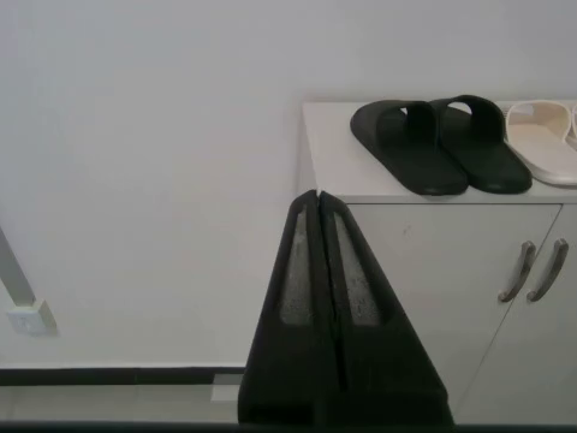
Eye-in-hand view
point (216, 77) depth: 574 millimetres
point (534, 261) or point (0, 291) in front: point (534, 261)
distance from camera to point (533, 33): 570 millimetres
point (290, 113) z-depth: 609 millimetres
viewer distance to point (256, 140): 630 millimetres
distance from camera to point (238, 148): 636 millimetres
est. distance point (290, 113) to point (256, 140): 69 millimetres
